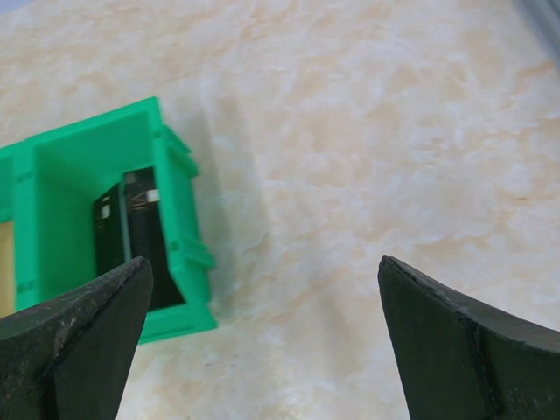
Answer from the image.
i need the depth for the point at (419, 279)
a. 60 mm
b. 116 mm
b.
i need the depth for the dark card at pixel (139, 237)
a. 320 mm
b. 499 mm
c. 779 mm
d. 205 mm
a.
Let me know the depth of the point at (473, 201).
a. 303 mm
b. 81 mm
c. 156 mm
a.
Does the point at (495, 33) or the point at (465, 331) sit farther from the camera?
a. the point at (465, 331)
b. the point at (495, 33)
b.
